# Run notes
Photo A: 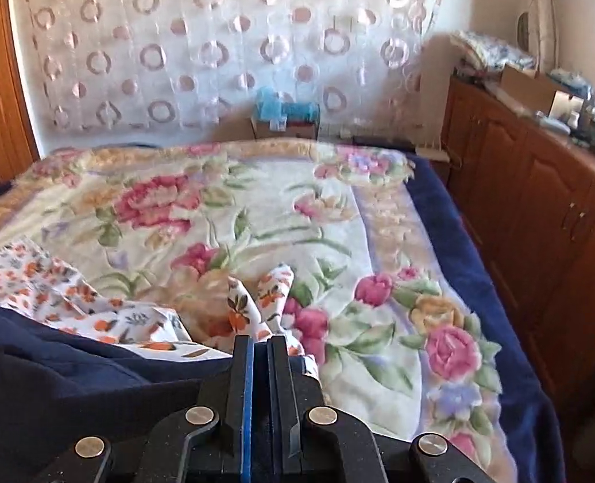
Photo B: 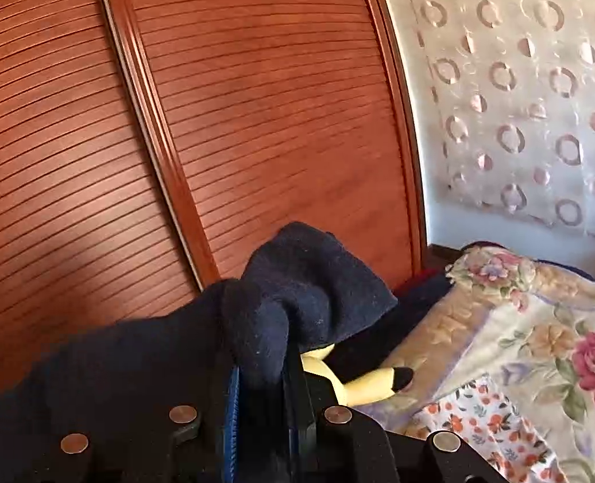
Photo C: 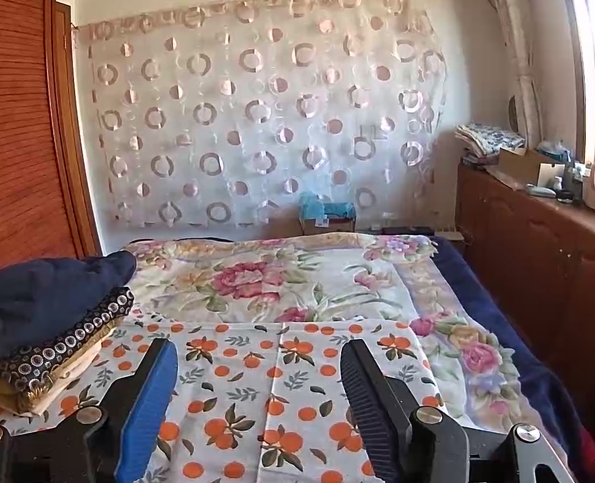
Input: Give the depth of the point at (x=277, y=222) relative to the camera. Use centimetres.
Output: 227.7 cm
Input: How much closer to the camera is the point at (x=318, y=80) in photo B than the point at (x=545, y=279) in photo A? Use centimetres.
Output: 25.8 cm
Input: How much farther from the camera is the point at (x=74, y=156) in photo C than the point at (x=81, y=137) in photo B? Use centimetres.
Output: 73.5 cm
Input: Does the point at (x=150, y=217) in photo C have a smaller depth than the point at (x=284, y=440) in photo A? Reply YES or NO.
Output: NO
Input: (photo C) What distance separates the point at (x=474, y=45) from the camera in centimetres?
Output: 189.8 cm
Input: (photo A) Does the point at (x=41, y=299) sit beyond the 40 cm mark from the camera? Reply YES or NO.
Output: YES
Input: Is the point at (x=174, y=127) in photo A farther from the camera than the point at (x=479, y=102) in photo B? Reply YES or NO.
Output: YES
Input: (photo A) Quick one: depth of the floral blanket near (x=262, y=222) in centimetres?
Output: 83.4 cm
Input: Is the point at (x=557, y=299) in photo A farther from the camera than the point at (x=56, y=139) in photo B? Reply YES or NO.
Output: YES
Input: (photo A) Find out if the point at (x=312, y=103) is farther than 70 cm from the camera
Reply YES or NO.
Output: YES
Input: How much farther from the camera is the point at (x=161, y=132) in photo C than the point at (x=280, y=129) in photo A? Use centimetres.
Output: 45.5 cm
